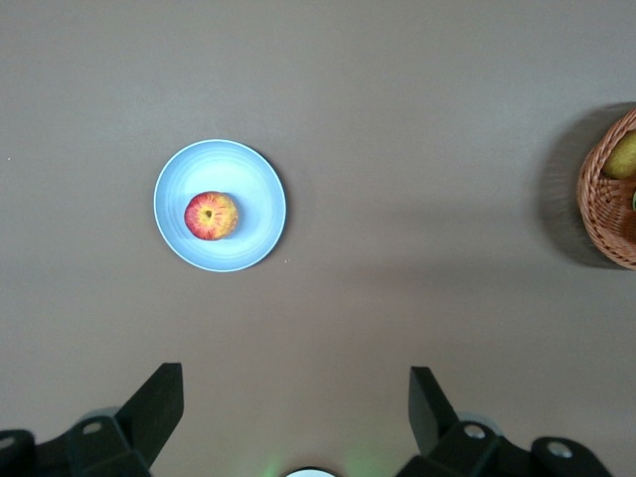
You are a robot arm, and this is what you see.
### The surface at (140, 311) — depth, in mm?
631

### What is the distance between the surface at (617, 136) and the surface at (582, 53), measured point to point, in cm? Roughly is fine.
14

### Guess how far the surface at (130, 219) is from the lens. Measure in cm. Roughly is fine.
60

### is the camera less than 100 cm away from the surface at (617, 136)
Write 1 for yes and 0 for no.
1

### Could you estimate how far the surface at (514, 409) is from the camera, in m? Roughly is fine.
0.65

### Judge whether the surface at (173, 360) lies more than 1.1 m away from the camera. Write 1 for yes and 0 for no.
0

